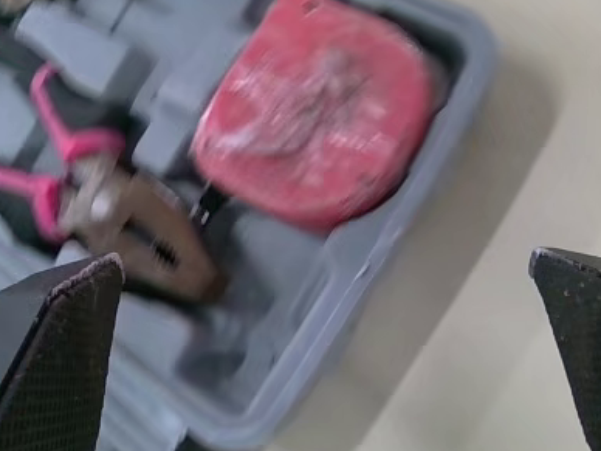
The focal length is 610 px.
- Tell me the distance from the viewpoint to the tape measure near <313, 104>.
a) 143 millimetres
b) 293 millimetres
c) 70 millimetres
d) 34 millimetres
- a) 143 millimetres
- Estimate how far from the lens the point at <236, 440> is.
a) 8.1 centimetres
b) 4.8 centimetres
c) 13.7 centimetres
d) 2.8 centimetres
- c) 13.7 centimetres
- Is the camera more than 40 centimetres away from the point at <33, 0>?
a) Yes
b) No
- b) No
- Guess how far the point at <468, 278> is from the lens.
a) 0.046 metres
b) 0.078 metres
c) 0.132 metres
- c) 0.132 metres
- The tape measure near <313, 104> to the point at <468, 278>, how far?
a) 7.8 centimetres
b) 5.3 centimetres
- b) 5.3 centimetres
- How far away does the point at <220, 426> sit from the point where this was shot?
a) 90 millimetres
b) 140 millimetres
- b) 140 millimetres
